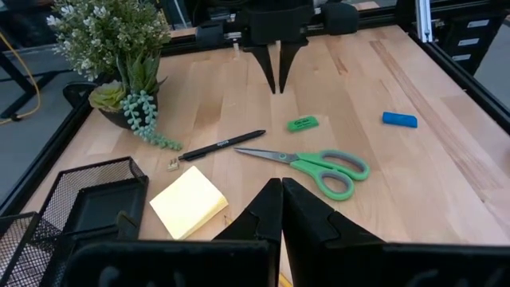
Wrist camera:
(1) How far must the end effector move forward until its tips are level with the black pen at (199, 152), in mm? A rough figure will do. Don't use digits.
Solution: Two hundred eighty-one millimetres
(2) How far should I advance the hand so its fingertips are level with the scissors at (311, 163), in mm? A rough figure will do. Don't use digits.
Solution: Two hundred thirty-two millimetres
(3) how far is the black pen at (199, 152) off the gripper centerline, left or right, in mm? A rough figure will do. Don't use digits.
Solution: Left by one hundred two millimetres
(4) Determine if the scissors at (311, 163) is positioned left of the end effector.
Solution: Nope
